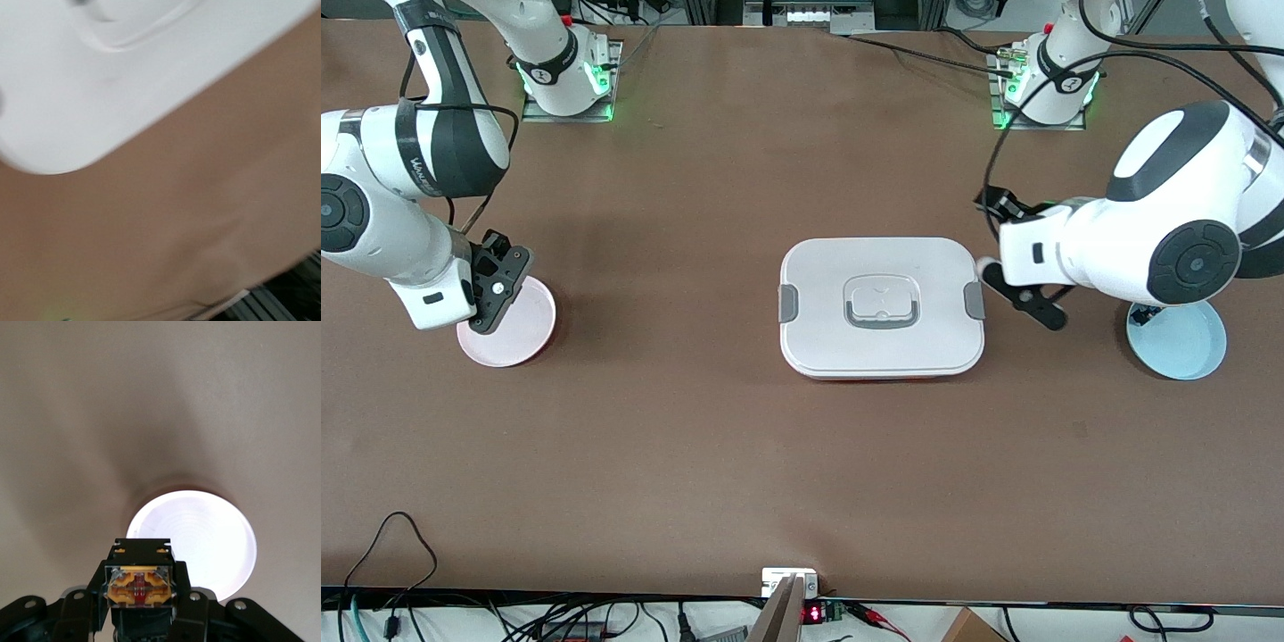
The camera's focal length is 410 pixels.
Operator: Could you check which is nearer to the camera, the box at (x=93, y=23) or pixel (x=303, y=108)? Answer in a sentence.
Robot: Comparing how far the box at (x=93, y=23) and pixel (x=303, y=108) are from the camera, the nearer is the box at (x=93, y=23).
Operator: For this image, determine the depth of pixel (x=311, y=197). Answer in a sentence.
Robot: In this image, the depth of pixel (x=311, y=197) is roughly 31.7 inches.
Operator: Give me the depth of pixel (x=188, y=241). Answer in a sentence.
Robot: Looking through the camera, pixel (x=188, y=241) is about 27.5 inches away.
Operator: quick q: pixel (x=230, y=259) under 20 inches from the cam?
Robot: nope
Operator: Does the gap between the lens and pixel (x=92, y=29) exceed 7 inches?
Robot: yep
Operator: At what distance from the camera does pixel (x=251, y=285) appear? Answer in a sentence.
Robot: From where the picture was taken, pixel (x=251, y=285) is about 33.8 inches away.
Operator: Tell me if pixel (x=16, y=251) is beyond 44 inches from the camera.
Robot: nope
